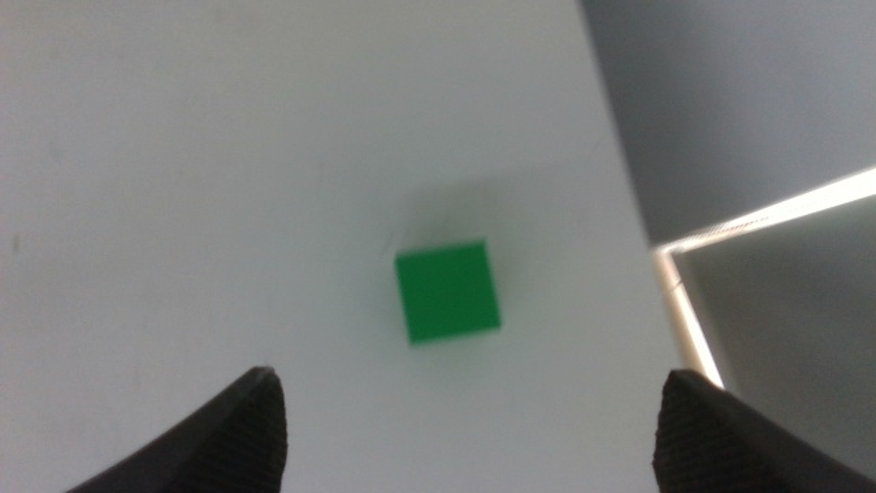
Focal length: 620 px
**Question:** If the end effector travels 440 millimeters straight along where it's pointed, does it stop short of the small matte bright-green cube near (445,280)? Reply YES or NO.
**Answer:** NO

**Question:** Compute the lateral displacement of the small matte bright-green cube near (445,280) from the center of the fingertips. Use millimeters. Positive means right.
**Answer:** -2

